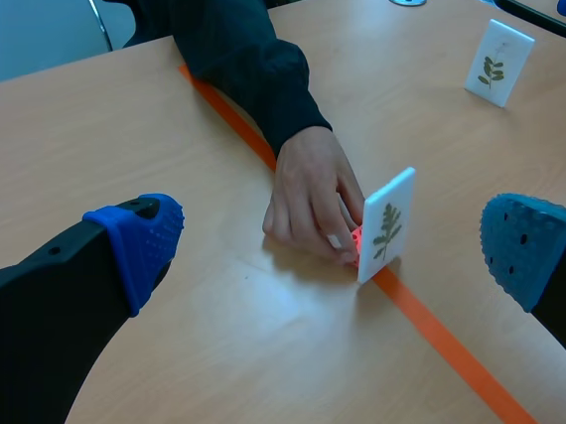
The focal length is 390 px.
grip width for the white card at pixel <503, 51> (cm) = 5.9
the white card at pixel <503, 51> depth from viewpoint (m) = 0.476
